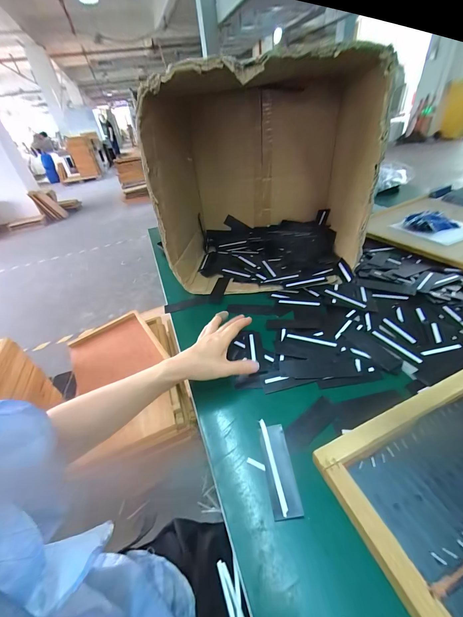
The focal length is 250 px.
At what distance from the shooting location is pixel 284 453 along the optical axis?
30.0 centimetres

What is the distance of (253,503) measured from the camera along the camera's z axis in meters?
0.261

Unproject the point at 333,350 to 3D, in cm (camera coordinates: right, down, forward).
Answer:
(16.3, 6.8, 40.1)

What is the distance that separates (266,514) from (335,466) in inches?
3.39

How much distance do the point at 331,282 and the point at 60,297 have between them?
2.436 metres

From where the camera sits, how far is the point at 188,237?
0.662 metres

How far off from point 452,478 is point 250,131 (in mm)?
738

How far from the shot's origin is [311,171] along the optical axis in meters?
0.669

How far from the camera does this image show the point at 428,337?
1.336 ft

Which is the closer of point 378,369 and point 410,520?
point 410,520

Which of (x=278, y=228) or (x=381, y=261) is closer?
(x=381, y=261)

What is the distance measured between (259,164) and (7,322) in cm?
246.9

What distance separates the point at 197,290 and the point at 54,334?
198.8cm

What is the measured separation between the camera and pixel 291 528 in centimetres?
24.5

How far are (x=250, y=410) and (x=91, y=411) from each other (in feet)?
0.667

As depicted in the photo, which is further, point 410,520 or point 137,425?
point 137,425

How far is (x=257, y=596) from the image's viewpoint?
0.710 feet

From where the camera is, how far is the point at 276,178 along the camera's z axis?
69.3 centimetres

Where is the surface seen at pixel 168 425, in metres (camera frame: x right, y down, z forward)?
(-0.177, 0.330, 0.709)

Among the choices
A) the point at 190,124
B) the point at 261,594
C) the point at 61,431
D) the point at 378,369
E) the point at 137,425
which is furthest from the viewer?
the point at 137,425

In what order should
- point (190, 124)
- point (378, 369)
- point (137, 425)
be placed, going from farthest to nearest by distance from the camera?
1. point (137, 425)
2. point (190, 124)
3. point (378, 369)

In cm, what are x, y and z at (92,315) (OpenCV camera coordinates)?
(-111.4, 5.7, 200.6)

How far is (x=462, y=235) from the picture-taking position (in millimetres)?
661
